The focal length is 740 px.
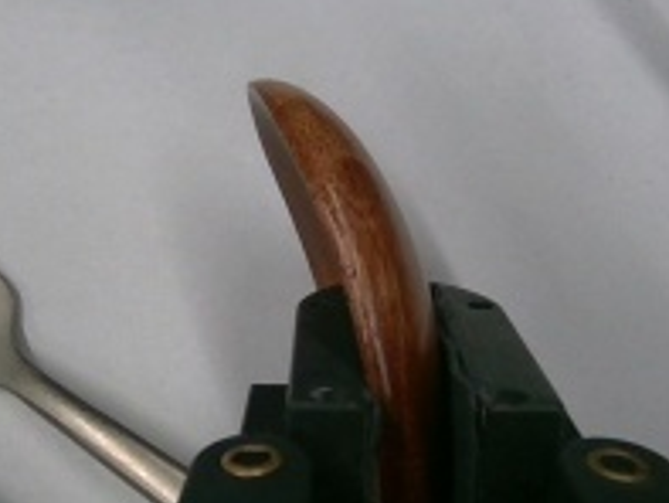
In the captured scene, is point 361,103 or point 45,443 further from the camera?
point 361,103

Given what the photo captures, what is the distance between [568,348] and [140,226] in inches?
2.86

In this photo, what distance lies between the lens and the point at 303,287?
12.0 cm

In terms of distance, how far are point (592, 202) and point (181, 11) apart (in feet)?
0.28

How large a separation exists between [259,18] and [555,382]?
0.09 metres

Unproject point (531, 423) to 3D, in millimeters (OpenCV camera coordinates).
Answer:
(18, 16, 68)

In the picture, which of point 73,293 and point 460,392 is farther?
point 73,293

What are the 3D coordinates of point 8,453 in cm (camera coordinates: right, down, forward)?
(-4.9, 3.0, 10.7)

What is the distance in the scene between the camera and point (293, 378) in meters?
0.07

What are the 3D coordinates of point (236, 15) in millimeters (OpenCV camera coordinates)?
(-19, -46, 147)

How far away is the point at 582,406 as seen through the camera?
0.11 metres

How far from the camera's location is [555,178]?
129 millimetres

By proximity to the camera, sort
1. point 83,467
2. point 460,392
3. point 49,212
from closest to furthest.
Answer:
point 460,392
point 83,467
point 49,212

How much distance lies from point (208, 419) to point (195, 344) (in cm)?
1.2

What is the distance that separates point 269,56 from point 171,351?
0.06 meters

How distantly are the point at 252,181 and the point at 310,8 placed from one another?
4.1cm

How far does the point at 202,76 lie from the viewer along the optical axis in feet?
0.46

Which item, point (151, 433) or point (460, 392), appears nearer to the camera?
point (460, 392)

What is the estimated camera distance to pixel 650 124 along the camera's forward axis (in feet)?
0.44

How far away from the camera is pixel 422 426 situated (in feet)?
0.26

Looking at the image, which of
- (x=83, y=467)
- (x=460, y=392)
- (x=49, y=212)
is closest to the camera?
(x=460, y=392)

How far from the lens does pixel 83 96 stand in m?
0.14

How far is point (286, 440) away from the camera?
2.68 inches
